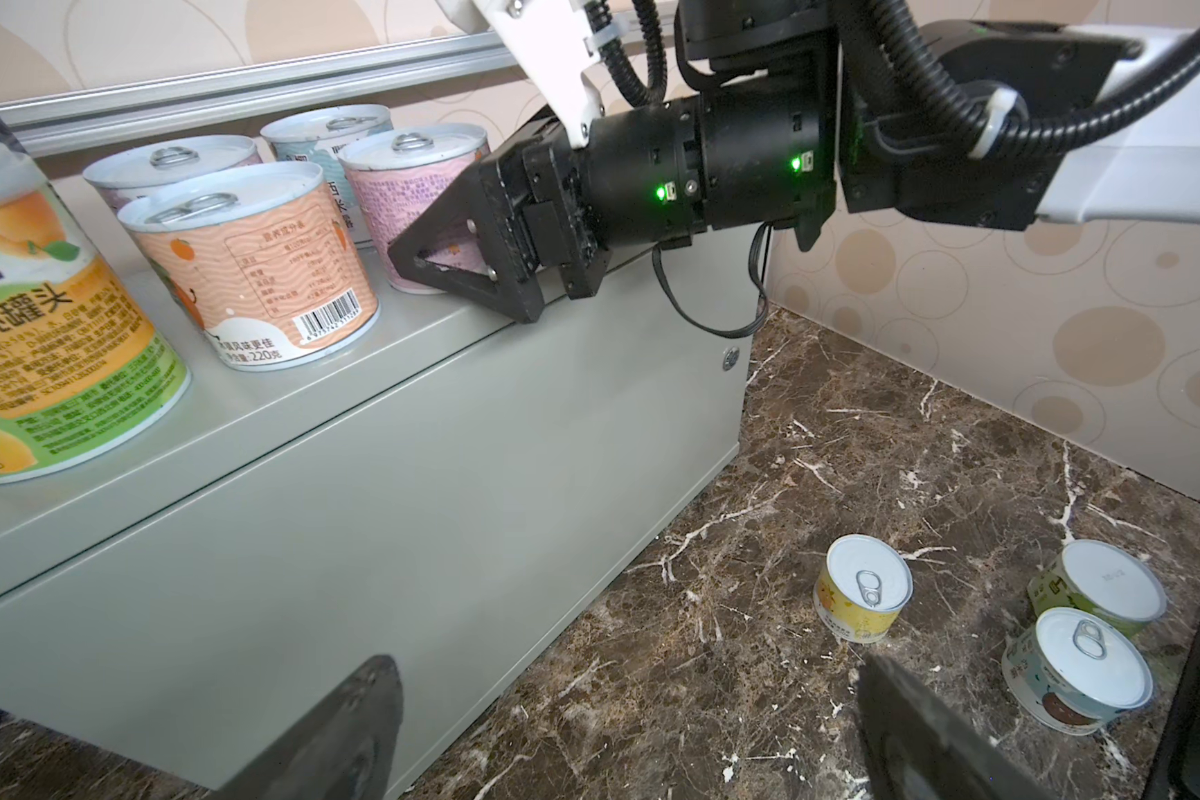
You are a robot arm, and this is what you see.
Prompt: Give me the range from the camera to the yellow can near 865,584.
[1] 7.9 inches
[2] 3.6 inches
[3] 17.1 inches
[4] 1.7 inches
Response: 3

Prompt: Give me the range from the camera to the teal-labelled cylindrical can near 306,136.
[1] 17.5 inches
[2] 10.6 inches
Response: 2

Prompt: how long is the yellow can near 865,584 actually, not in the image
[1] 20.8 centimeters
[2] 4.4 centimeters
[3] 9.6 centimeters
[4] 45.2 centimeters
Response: 3

